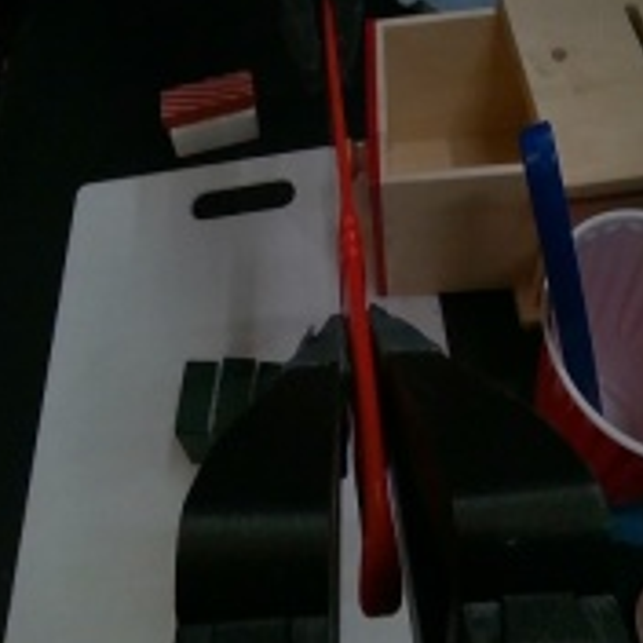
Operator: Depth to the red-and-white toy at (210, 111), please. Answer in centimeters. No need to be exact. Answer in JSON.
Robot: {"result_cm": 45}
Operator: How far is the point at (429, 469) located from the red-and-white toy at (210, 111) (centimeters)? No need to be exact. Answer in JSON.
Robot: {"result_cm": 41}
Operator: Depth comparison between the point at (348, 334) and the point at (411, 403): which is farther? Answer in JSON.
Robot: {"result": "point at (348, 334)"}
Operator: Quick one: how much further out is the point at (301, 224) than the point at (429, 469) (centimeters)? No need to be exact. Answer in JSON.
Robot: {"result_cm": 34}
